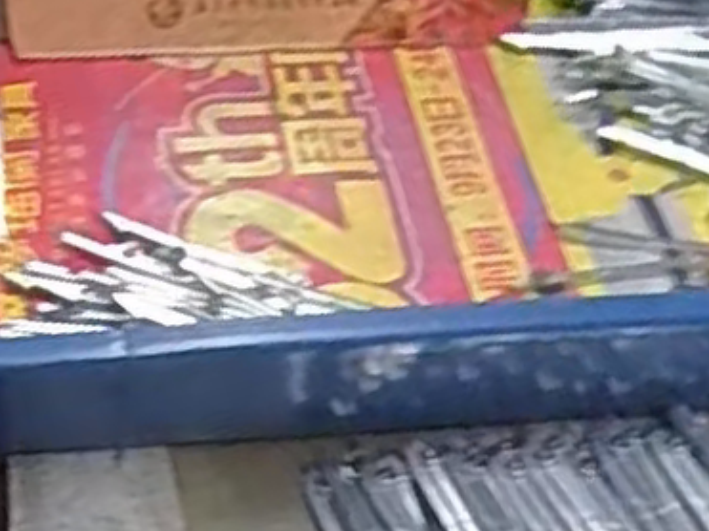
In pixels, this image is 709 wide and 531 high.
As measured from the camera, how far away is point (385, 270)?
52.3cm

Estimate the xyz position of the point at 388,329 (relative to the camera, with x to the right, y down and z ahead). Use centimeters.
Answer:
(1.0, 2.1, 41.3)

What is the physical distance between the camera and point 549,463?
1.472 feet

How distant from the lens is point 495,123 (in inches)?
23.11

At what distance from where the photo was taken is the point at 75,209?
20.50 inches

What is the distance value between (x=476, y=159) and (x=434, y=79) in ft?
0.175

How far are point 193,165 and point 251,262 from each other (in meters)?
0.060

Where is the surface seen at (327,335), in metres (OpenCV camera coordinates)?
(-0.009, 0.023, 0.409)

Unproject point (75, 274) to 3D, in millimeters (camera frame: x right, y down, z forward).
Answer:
(-109, 3, 485)

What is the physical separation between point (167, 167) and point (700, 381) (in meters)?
0.232

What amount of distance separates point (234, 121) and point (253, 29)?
0.182 ft

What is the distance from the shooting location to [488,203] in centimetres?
55.4

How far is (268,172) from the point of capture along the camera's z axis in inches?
21.72

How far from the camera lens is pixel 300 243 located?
52.8 cm

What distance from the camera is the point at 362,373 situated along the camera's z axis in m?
0.468

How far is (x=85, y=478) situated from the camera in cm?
44.1

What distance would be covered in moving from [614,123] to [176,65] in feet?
0.650
